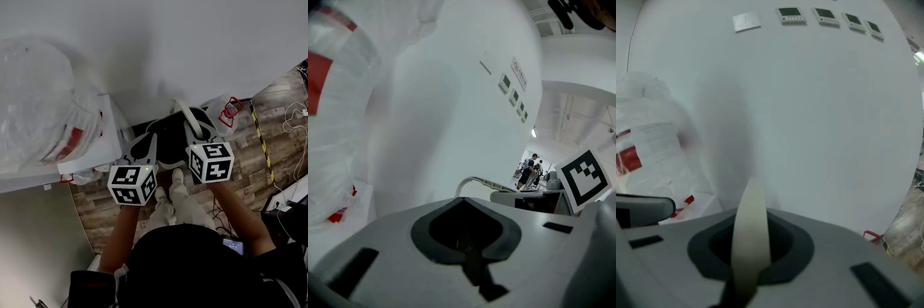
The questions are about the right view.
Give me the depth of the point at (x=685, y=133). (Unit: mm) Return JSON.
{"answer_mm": 290}
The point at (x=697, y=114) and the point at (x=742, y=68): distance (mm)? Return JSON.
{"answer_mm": 206}
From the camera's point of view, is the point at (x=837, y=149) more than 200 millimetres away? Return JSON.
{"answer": true}
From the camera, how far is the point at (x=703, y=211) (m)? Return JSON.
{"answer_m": 0.276}
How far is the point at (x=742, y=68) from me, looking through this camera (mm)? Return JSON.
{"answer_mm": 241}
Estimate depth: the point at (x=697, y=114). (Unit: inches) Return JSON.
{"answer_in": 10.9}
